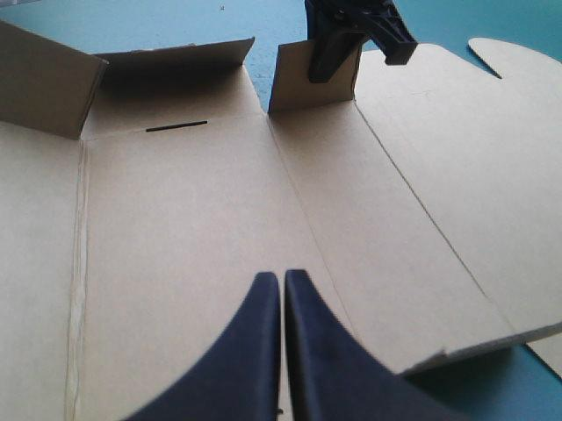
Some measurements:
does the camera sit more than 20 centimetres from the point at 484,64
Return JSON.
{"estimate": true}
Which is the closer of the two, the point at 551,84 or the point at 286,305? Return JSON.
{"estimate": "point at 286,305"}
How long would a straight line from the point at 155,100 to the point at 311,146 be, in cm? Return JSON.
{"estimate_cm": 17.0}
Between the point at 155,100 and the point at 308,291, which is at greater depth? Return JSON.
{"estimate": "point at 155,100"}
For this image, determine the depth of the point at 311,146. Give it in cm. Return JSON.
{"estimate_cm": 40.4}
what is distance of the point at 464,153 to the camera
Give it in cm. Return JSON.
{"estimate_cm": 40.5}
